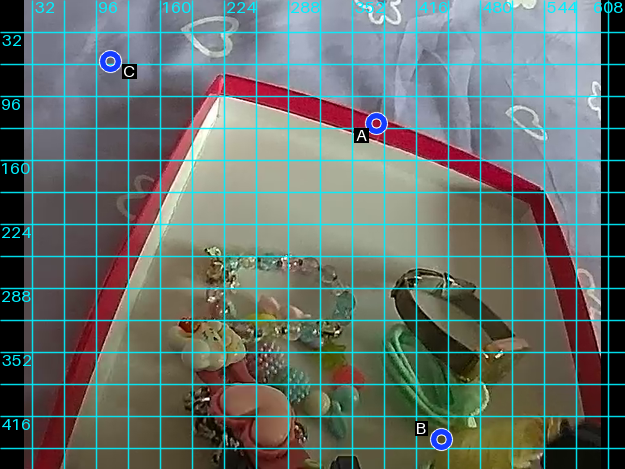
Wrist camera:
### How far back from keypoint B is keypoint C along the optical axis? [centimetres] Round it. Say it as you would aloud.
ten centimetres

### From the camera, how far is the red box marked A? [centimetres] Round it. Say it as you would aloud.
twenty-nine centimetres

